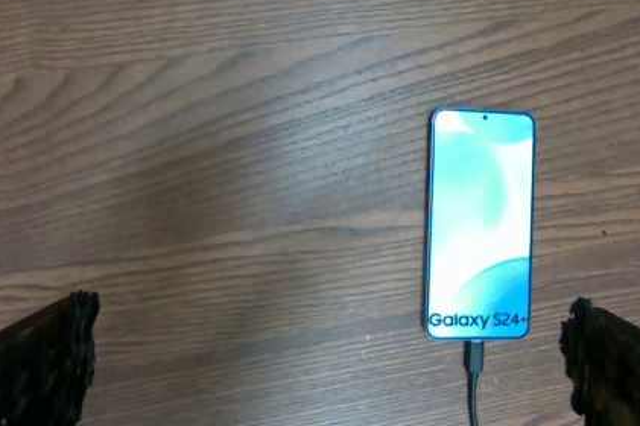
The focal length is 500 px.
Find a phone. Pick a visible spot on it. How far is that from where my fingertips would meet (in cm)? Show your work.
Where the fingertips would meet: at (333, 328), depth ≈ 9.5 cm
Phone: at (481, 146), depth ≈ 34.0 cm
Forward = object depth - fingertip depth = 34.0 - 9.5 = 24.5 cm
Right of the fingertips ≈ 9.9 cm
Down from the fingertips ≈ -3.8 cm
Straight-line distance = √(forward² + right² + down²) = √(24.5² + 9.9² + (-3.8)²) = 26.7 cm
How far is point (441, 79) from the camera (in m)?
0.347
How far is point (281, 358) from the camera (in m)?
0.326
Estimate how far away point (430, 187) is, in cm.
33.6
